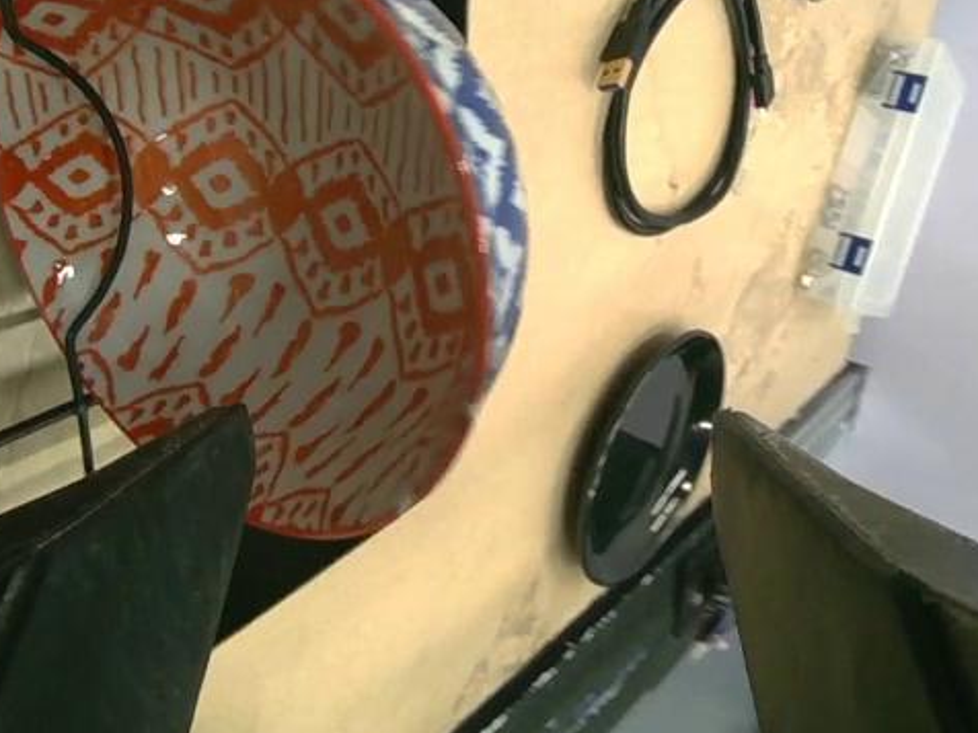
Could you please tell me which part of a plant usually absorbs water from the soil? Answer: The roots
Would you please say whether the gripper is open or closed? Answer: The gripper is open.
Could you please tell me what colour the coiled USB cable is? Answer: The coiled USB cable is black.
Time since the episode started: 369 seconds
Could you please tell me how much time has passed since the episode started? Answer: It has been 369 seconds since the episode started.
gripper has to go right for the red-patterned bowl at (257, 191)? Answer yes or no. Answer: no
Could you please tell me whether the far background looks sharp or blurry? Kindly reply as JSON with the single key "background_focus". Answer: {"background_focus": "blurry"}
